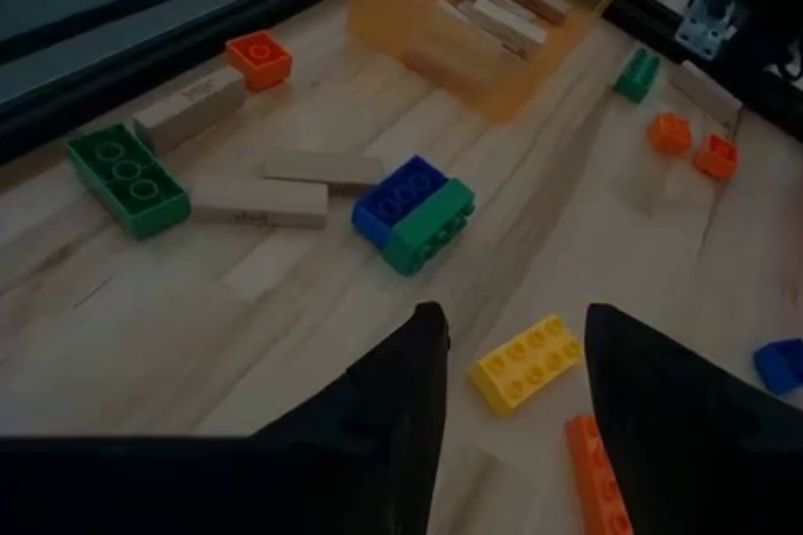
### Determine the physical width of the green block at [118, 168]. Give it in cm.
4 cm.

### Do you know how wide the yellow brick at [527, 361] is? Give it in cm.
3 cm.

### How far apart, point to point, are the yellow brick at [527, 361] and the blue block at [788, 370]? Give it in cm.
20 cm.

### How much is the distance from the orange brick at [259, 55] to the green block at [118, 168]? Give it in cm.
13 cm.

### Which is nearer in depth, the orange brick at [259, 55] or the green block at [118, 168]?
The green block.

